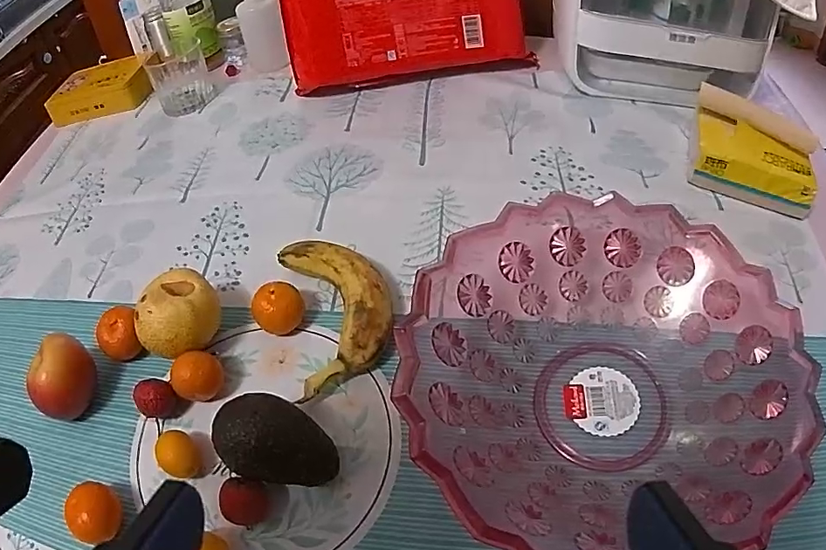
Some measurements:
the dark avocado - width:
5 cm
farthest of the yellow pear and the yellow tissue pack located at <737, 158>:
The yellow tissue pack
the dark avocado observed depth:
31 cm
